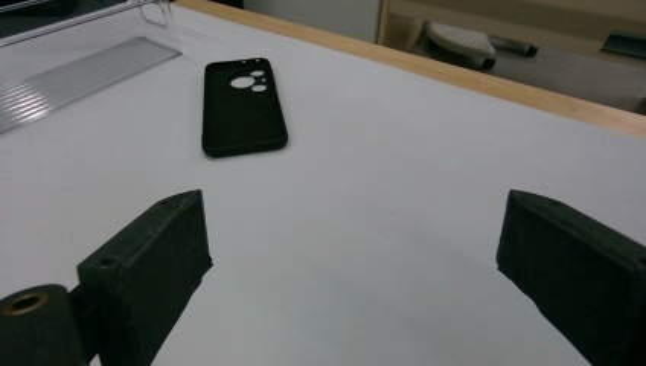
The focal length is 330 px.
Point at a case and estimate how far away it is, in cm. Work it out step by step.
Pixel: (243, 107)
Opposite edges: (203, 111), (279, 101)
Size in pixels = sqrt((279 - 203)^2 + (111 - 101)^2) = 77 px
Physical size: about 7.9 cm
Depth = focal length * physical size / size in pixels = 330 * 7.9 / 77 = 33.9 cm
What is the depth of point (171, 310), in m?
0.075
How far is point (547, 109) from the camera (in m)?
0.391
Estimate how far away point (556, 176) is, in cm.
28.3
